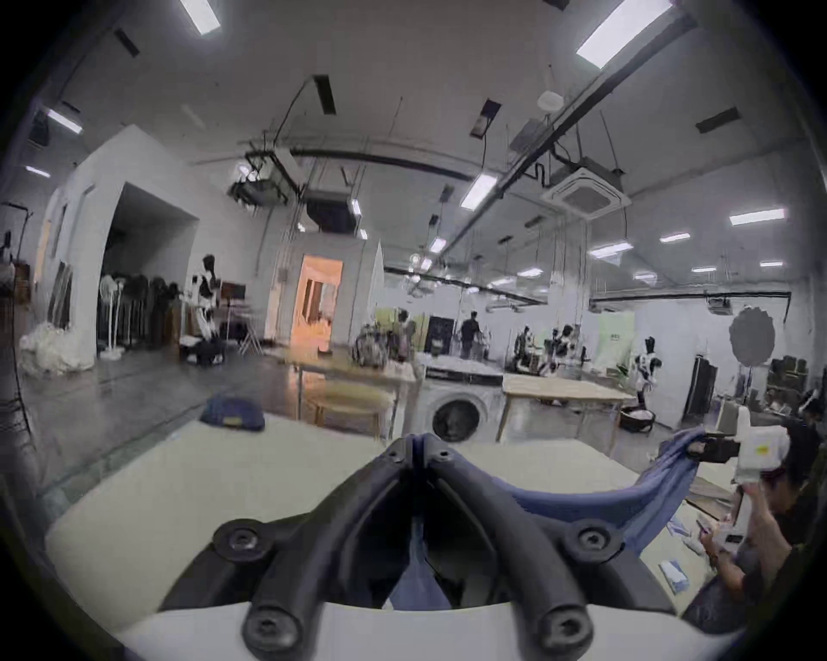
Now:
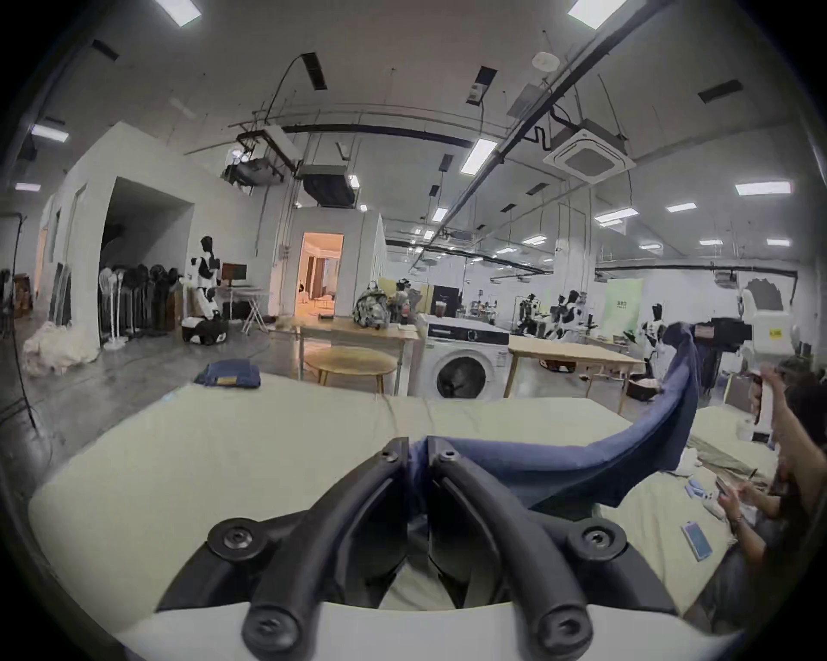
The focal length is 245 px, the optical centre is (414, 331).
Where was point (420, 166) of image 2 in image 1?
[421, 196]
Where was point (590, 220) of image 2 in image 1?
[585, 254]
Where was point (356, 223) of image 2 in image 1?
[356, 250]
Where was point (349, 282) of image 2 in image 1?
[346, 309]
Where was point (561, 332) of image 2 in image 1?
[554, 365]
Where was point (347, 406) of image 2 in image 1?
[348, 451]
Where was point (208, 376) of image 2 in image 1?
[214, 415]
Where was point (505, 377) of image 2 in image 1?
[499, 416]
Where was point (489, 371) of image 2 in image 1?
[483, 412]
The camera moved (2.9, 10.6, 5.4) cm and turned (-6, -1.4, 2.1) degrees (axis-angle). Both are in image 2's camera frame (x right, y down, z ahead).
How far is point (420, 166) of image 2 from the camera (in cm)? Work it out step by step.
In image 1: (421, 196)
Lens distortion: too large to triangulate
Depth ≈ 675.6 cm
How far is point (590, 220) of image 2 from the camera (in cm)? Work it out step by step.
In image 1: (585, 254)
Lens distortion: too large to triangulate
Depth ≈ 563.8 cm
